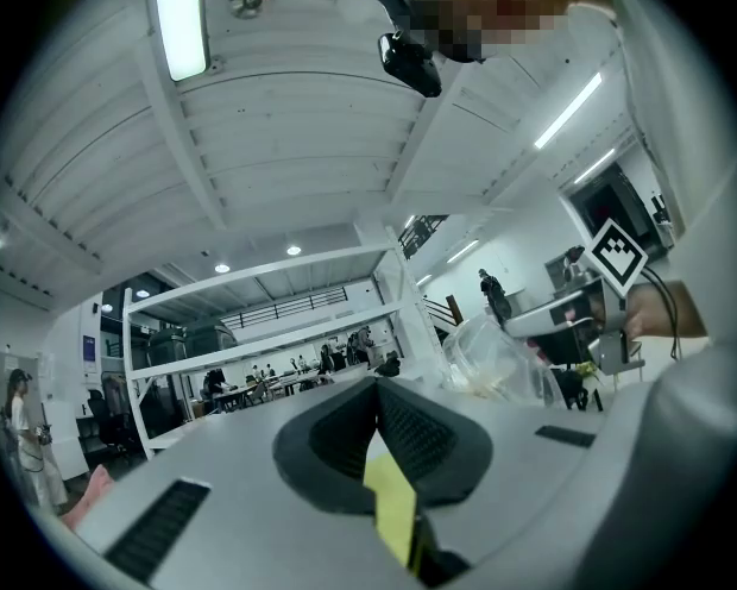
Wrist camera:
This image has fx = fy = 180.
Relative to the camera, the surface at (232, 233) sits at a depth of 1.56m.
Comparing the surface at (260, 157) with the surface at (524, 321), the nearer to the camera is the surface at (524, 321).
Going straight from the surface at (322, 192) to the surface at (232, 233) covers 1.08m.
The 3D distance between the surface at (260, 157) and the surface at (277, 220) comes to 0.66m.
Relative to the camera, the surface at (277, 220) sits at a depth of 1.71m.
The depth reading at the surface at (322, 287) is 1.66m.
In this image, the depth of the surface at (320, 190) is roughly 1.80m.
